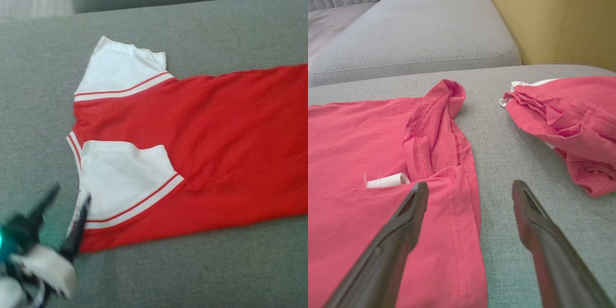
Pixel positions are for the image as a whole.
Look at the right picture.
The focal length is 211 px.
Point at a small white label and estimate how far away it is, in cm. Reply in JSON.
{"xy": [387, 180], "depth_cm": 16.4}
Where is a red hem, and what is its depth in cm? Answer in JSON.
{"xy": [458, 214], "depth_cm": 14.9}
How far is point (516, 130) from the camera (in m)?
0.228
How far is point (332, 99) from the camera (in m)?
0.299
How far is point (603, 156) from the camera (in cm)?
14.9
